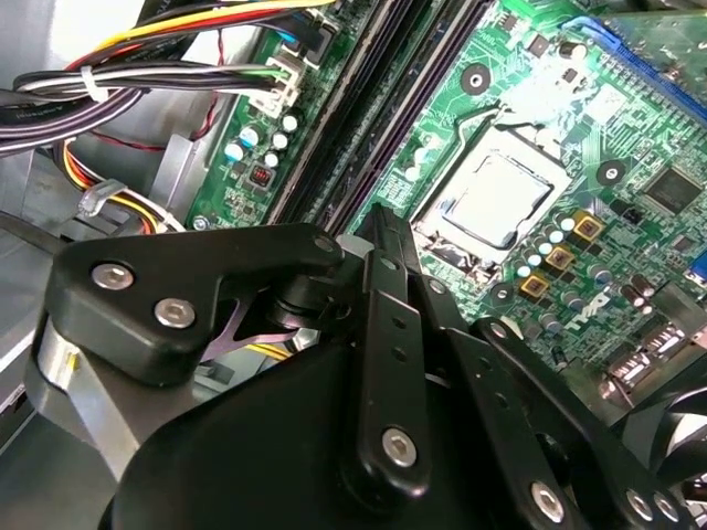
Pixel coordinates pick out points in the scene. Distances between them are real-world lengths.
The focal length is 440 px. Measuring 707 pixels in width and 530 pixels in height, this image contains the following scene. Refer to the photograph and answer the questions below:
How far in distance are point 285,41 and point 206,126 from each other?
0.060 metres

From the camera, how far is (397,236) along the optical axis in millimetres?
148

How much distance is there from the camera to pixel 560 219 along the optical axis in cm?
20.2

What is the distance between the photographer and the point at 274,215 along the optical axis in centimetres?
19.0

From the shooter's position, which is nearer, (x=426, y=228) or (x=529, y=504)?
(x=529, y=504)

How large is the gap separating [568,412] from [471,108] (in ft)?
0.427

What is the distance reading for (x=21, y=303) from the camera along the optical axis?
0.432 ft

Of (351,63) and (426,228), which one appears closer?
(351,63)

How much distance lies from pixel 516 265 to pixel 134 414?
0.189 m

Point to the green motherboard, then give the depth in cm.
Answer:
[619, 144], 18.6 cm

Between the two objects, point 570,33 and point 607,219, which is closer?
point 570,33

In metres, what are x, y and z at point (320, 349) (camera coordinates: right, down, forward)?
(-0.006, 0.017, 0.087)

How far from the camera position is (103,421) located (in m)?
0.067

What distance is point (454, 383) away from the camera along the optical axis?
0.089 metres

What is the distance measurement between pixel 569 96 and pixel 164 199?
0.188 meters

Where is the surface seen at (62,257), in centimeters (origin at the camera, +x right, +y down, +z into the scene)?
(-4.8, -0.1, 7.1)

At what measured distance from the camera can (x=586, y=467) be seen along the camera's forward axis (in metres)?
0.086

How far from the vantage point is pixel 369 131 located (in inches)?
7.13
